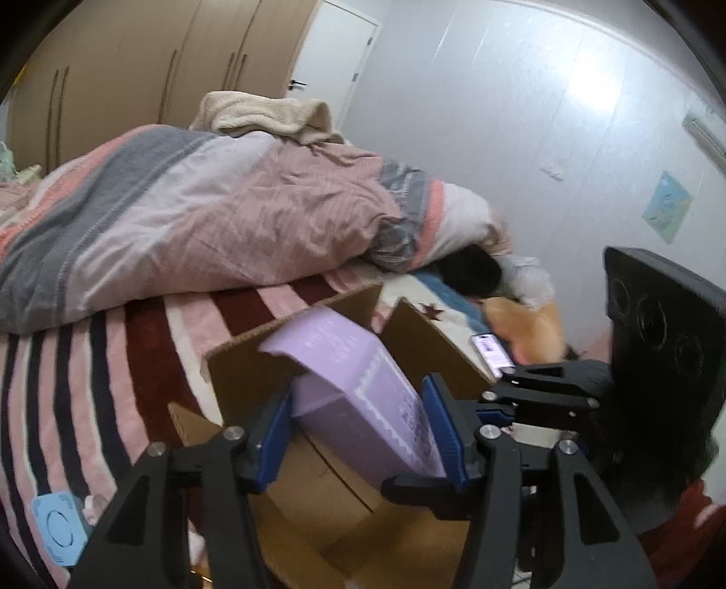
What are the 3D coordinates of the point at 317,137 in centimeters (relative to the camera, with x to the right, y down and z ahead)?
(-13.8, -53.8, 75.9)

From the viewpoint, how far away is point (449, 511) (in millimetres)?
77

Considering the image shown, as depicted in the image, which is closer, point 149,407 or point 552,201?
point 149,407

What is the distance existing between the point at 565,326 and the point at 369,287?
201.1cm

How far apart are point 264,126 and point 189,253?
0.508m

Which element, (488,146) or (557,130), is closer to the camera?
(557,130)

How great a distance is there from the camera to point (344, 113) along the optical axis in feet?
8.210

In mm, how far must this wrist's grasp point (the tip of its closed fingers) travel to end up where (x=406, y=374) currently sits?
122

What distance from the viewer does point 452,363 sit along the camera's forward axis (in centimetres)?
20.5

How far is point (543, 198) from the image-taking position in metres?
1.492

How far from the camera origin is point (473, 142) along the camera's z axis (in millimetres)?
1718

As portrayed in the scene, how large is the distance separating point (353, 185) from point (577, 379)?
51.5 cm

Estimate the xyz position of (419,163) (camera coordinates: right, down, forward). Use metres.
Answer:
(0.495, -1.216, 2.103)

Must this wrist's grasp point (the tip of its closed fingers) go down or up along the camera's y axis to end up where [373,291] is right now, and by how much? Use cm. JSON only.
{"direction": "up", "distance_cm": 4.7}

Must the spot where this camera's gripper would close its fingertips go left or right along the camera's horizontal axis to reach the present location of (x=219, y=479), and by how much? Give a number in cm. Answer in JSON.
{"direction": "left", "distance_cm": 3.5}

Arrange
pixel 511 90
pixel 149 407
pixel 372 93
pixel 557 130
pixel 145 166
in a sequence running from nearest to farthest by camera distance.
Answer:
pixel 149 407 → pixel 145 166 → pixel 557 130 → pixel 511 90 → pixel 372 93

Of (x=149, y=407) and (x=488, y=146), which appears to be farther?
(x=488, y=146)

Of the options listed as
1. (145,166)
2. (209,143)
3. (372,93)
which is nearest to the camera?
(145,166)

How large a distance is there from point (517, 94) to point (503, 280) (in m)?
1.815

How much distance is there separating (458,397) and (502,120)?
7.008ft

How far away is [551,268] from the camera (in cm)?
159.2

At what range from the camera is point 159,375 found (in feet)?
0.862

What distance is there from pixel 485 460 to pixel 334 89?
313.3 cm

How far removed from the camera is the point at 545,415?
114mm

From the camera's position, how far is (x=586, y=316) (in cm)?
146.1

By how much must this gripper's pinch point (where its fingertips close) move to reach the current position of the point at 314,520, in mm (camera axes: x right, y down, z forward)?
(-46, 174, 81)

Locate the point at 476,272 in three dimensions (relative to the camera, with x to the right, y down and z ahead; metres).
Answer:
(0.272, -0.081, 0.616)
